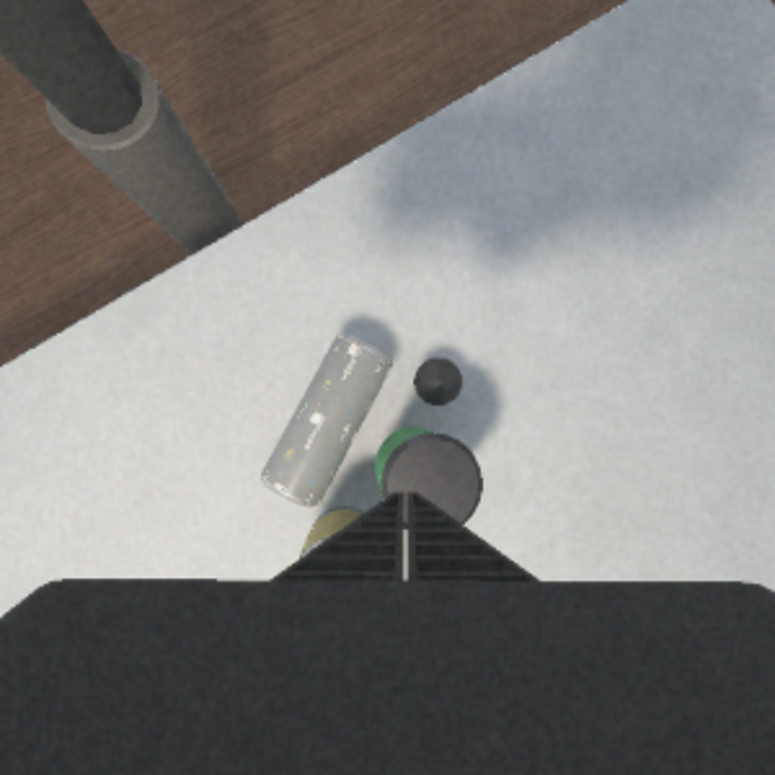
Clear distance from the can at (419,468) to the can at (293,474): 23 mm
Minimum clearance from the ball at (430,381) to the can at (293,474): 20 mm
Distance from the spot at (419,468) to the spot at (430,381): 104 mm
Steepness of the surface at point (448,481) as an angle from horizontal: 0°
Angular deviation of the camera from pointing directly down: 4°
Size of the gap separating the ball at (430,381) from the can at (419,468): 21 mm
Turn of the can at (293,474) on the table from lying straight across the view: 62°
